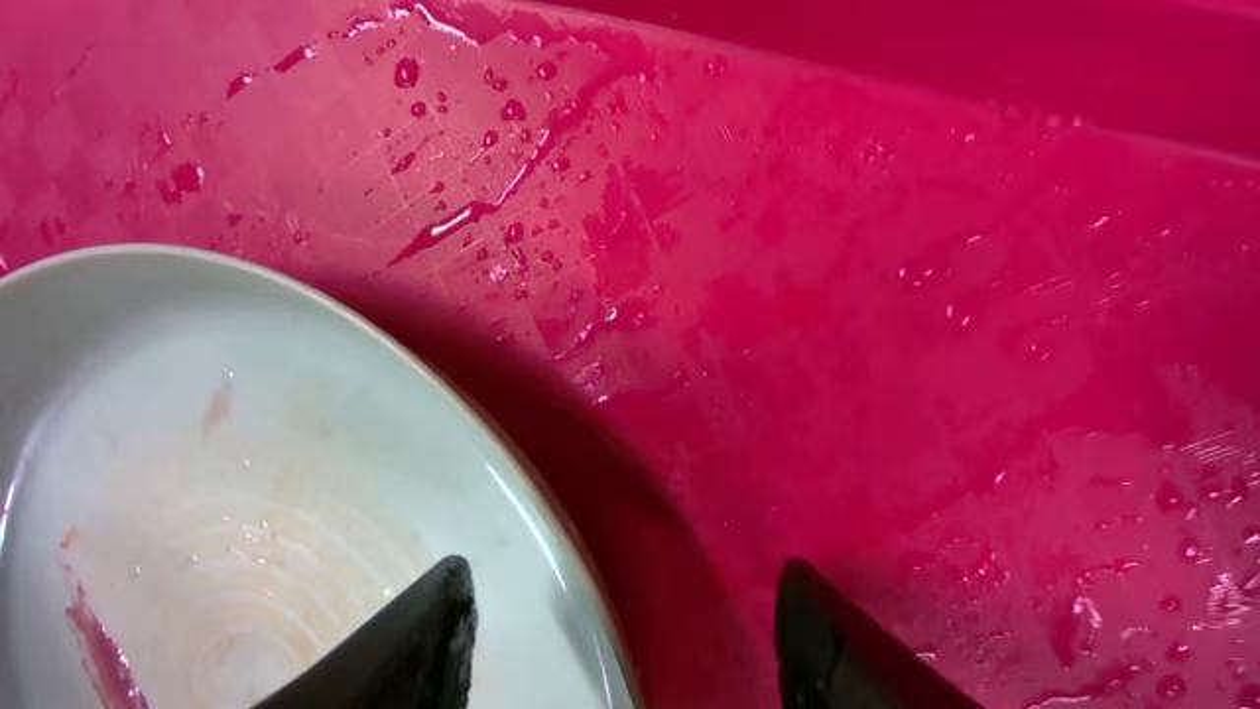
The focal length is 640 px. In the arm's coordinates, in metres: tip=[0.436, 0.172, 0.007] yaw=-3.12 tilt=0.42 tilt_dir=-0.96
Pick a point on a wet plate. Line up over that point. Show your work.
Wet plate: at (251, 465)
Going straight down, the gripper lands at: (642, 554)
Gap right in the image ≈ -0.079 m
Gap up in the image ≈ 0.009 m
Image right, in the arm's axes = (cos(yaw), sin(yaw)) = (cos(-3.12), sin(-3.12)) = (-1.000, -0.022)
Image up, in the arm's axes = (-sin(yaw), cos(yaw)) = (0.022, -1.000)
Move = gap right · image right + gap up · image up = -0.079 · (-1.000, -0.022) + 0.009 · (0.022, -1.000) = (0.079, -0.007) m
New position = tip + move = (0.436, 0.172) + (0.079, -0.007) = (0.515, 0.165) m
Distance to move = √(0.079² + (-0.007)²) = 0.079 m
Lined up already (within 0.02 m)? 0.079 ≥ 0.02, so no
